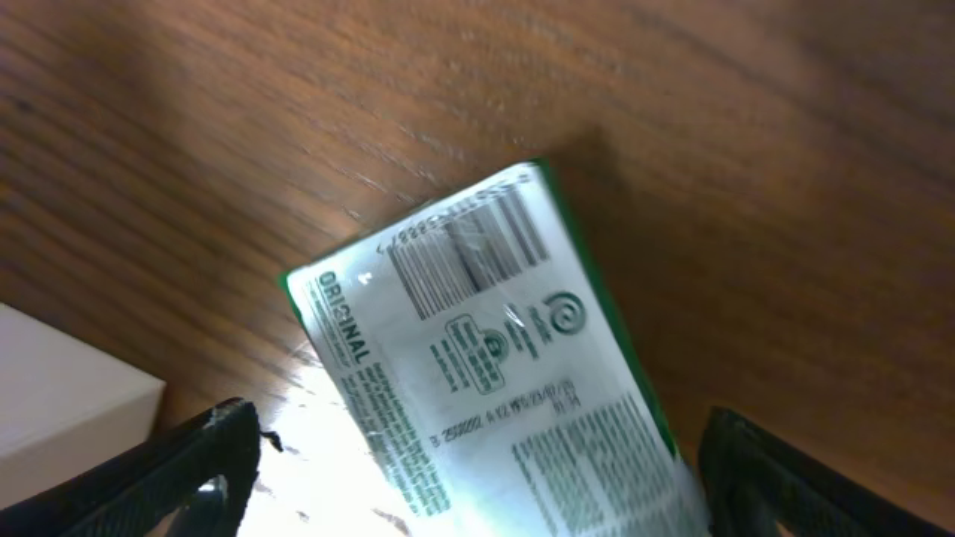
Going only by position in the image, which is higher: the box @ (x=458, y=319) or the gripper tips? The box @ (x=458, y=319) is higher in the image.
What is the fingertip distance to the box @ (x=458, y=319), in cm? The box @ (x=458, y=319) is 2.9 centimetres away.
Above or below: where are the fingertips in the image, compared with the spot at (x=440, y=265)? In the image, the fingertips are below the spot at (x=440, y=265).
